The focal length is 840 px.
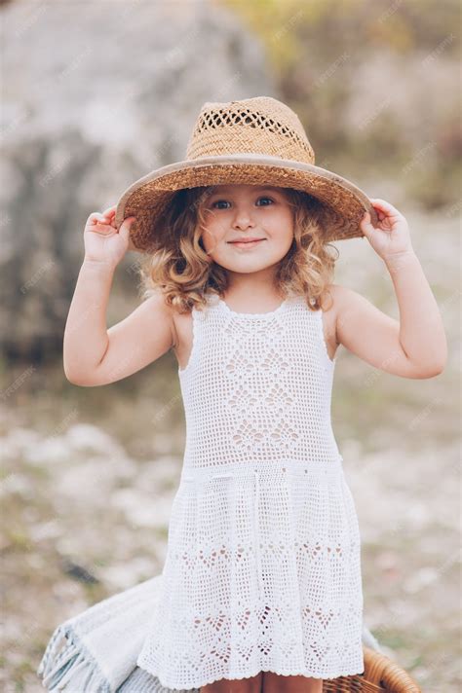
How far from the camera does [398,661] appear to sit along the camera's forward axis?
2.99 meters

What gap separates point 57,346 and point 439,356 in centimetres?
328

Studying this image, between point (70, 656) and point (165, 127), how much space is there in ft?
10.6

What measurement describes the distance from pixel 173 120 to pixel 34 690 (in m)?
3.29

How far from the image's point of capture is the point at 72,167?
4.67m

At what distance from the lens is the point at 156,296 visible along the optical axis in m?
2.12

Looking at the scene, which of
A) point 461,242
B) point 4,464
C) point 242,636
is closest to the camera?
point 242,636

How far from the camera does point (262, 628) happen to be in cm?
198

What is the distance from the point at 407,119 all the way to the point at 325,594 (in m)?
9.04

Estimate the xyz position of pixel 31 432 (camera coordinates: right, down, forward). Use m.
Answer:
(-1.06, 0.46, 4.45)

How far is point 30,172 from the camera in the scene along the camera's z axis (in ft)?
15.5

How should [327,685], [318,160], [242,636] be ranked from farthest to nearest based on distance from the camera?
[318,160], [327,685], [242,636]

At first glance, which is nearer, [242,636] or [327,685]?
[242,636]

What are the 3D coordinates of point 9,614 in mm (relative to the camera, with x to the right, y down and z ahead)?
(-803, 973, 3031)

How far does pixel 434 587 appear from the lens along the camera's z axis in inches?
135

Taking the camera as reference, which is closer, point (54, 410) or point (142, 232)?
point (142, 232)

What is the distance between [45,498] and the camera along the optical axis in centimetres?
386

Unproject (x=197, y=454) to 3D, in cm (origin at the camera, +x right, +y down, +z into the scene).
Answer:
(-8, 26, 204)

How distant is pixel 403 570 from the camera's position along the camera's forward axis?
3551mm

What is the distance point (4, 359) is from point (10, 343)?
114 millimetres

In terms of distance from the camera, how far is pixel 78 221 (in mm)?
4660

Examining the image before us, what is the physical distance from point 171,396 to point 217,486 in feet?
9.64

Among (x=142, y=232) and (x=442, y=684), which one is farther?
(x=442, y=684)
